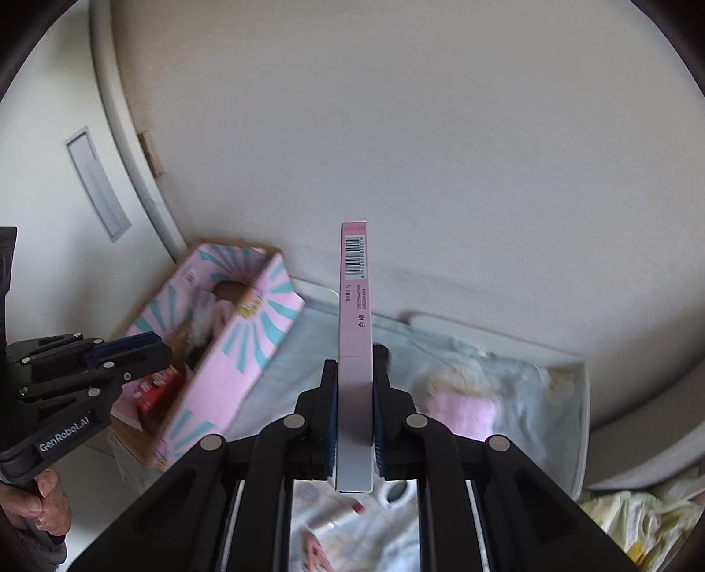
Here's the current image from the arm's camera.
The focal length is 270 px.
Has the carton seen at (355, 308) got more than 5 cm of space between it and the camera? Yes.
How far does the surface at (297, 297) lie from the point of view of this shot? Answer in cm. Roughly 39.5 cm.
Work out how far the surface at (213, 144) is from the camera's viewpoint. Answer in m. I'd estimate 0.257 m.
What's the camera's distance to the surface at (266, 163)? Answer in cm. Its depth is about 25.9 cm.
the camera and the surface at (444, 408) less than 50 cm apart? Yes.
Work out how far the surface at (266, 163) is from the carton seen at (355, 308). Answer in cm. 23.0 cm
